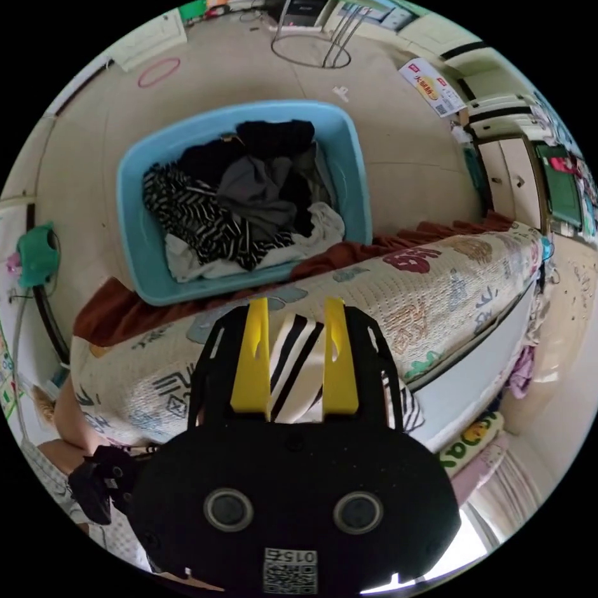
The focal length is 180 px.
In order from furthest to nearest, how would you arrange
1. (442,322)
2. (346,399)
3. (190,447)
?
(442,322)
(346,399)
(190,447)

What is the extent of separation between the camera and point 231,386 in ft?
0.213

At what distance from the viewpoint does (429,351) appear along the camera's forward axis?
0.297 meters

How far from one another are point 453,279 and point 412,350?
0.557 ft

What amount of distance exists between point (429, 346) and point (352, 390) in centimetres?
33.8

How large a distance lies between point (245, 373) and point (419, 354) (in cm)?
34.7

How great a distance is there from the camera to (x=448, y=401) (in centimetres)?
37.7

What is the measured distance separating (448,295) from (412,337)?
0.123 meters

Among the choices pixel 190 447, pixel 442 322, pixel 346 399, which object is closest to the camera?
pixel 190 447

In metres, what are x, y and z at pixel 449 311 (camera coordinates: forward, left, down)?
(0.290, -0.308, 0.021)

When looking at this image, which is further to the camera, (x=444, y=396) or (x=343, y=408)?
(x=444, y=396)

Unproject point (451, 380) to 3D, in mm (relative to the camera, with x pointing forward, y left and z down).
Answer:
(330, -394, 204)

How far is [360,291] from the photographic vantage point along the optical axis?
26.6 cm

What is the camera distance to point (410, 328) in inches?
10.74

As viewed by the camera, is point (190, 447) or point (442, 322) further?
point (442, 322)

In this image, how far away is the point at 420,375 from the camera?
30.1 centimetres

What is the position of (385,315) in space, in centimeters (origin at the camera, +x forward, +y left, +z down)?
(25.8, -13.3, 2.4)

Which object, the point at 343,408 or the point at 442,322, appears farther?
the point at 442,322

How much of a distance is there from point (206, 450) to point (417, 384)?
39.6 cm

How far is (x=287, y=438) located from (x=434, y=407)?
1.835ft

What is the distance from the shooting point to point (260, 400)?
0.061 m

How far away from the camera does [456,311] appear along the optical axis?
295 mm

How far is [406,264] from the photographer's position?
29.8 centimetres
